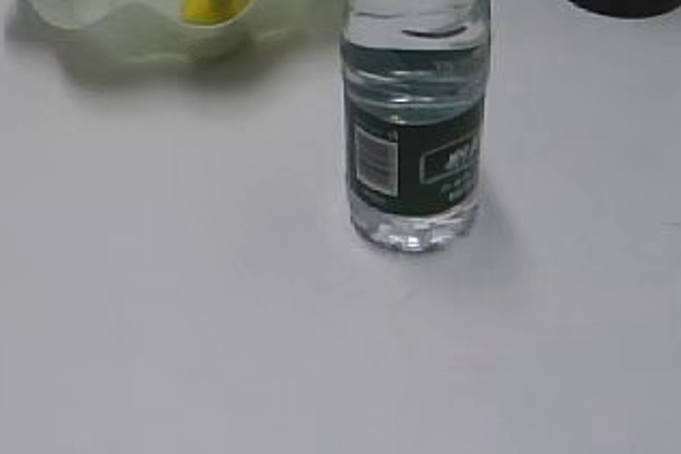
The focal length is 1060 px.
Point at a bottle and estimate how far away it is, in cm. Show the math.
Pixel: (414, 44)
Opposite edges: (342, 45), (489, 45)
Size in the image = 489 - 342 = 147 px
Real size ≈ 5.5 cm
Distance from the camera = focal length · real size / size in the image = 1060 · 5.5 / 147 = 39.7 cm
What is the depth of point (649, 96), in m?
0.527
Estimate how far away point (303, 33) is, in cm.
57.5
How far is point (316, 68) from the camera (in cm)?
55.5
